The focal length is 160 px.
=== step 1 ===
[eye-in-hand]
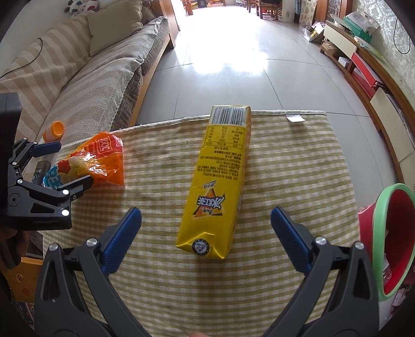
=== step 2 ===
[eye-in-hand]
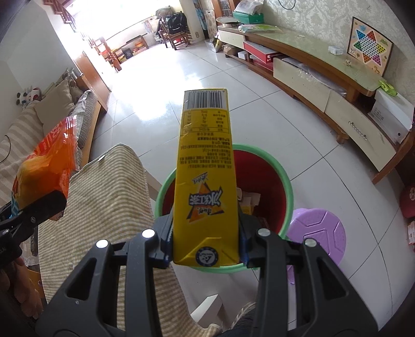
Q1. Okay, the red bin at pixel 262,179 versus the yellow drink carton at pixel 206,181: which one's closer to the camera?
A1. yellow drink carton

